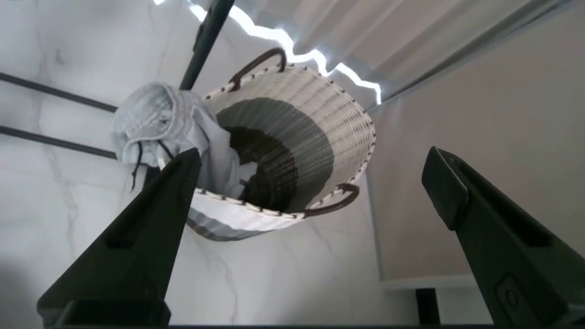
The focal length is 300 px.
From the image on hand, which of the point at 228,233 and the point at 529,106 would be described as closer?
the point at 228,233

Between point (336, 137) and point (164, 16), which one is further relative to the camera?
point (164, 16)

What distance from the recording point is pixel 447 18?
1.227 metres

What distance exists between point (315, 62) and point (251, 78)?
0.947 metres

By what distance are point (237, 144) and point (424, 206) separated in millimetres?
753

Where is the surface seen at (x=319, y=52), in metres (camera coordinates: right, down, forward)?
(0.131, -0.545, 1.446)

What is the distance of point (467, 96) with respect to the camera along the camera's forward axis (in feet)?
3.752

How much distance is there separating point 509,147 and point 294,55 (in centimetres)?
94.9

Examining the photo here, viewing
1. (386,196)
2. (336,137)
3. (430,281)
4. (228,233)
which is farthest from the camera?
(386,196)

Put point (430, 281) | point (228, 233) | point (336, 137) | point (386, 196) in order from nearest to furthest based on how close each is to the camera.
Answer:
point (228, 233)
point (336, 137)
point (430, 281)
point (386, 196)

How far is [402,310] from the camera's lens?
47.67 inches

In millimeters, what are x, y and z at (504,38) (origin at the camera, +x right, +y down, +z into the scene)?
(786, -465, 1094)

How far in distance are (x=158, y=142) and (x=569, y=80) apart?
1.163m

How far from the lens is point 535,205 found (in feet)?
2.908

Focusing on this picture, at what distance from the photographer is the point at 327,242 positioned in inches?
45.07

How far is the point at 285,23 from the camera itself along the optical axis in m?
1.330

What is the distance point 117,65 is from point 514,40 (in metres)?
1.363

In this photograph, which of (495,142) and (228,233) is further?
(495,142)

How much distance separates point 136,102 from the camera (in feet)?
1.547

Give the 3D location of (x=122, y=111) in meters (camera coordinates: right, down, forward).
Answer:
(-0.282, -0.088, 0.487)

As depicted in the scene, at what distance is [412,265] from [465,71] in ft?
2.578

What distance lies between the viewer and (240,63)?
1.213 m

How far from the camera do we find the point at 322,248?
1.121 m
